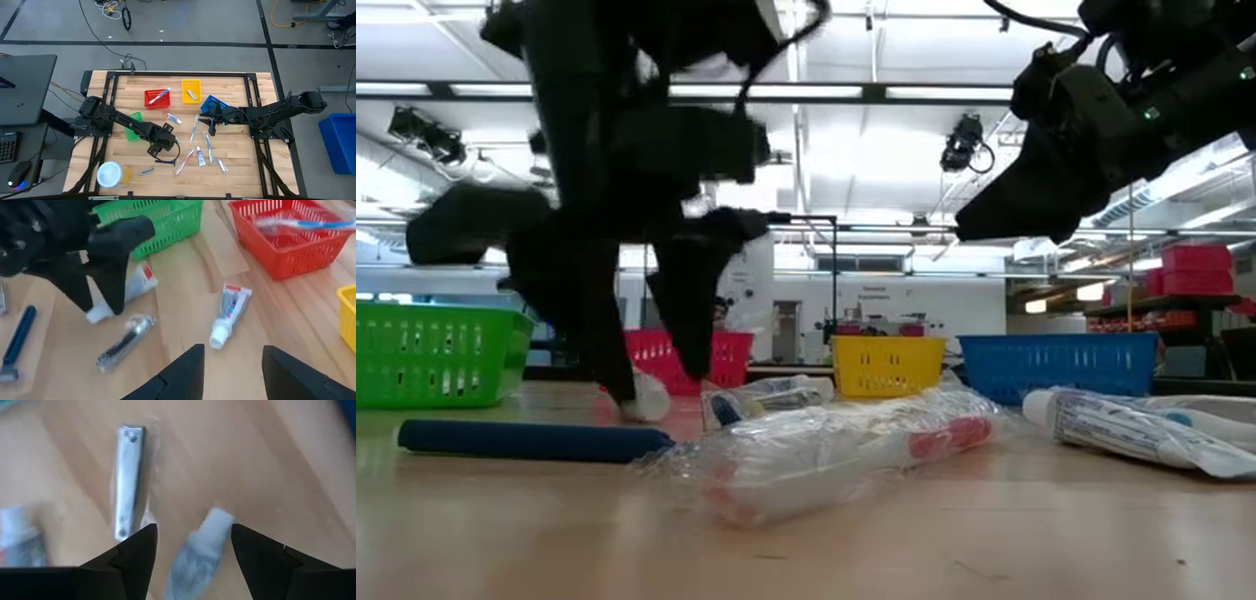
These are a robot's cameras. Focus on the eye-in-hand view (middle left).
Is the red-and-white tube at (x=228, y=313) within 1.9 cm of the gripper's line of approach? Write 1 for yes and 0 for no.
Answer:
0
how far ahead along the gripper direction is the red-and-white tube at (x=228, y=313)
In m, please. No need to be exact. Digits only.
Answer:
0.17
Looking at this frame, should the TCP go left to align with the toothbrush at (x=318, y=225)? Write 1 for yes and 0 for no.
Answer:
0
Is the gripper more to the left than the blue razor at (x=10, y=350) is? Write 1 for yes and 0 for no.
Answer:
0
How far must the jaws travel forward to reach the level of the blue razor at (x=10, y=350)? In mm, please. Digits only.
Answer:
153
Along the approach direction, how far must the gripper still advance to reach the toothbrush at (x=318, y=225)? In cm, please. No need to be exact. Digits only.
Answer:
25
